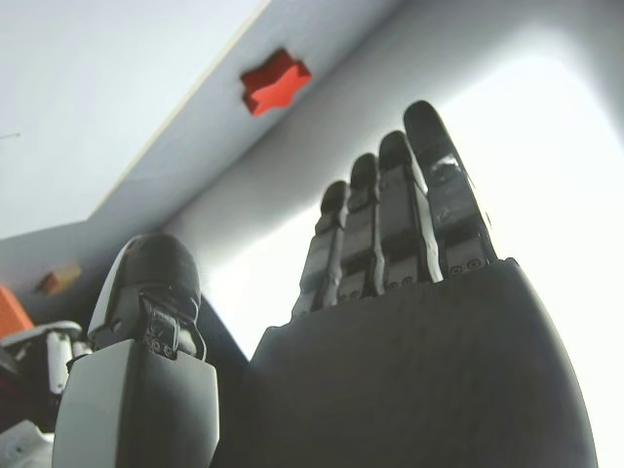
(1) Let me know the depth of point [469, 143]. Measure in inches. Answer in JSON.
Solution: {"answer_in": 12.8}
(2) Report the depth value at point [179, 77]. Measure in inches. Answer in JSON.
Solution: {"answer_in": 7.6}
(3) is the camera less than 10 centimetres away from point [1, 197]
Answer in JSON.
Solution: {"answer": false}
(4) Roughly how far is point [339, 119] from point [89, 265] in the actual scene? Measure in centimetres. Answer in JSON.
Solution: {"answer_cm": 38.6}
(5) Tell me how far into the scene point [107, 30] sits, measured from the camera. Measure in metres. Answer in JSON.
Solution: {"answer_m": 0.134}
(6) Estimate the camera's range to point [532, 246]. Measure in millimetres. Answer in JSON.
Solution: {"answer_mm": 332}
